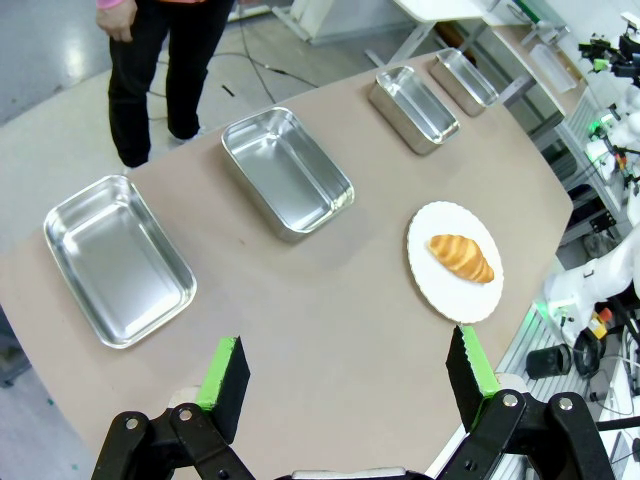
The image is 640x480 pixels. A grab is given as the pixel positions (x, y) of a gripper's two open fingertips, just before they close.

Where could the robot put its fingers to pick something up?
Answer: [[148, 242], [167, 230]]

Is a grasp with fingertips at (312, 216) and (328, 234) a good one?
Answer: Yes

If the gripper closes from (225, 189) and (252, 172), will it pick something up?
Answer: Yes

